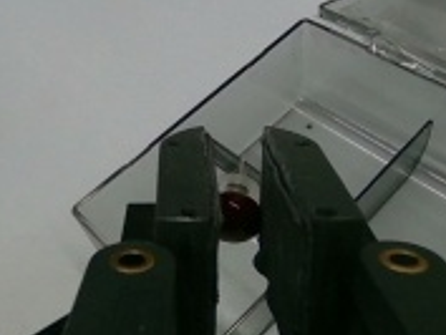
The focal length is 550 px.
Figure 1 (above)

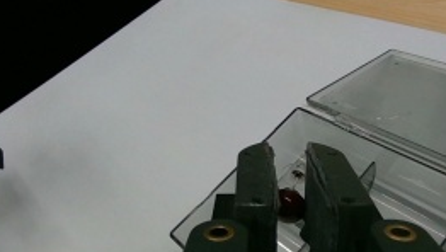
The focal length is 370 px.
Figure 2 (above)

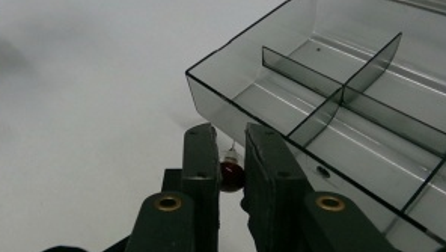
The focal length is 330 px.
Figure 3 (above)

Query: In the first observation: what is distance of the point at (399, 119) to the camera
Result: 22.0 centimetres
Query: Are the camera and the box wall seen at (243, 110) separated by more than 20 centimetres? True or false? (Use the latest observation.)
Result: false
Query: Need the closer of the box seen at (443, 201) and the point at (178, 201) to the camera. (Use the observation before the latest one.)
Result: the box seen at (443, 201)
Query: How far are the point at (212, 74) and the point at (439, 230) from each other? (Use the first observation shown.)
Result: 12.8 centimetres
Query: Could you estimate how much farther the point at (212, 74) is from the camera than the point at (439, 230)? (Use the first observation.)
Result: 6.7 centimetres
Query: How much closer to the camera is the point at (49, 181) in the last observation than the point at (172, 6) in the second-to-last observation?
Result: 34.2 centimetres
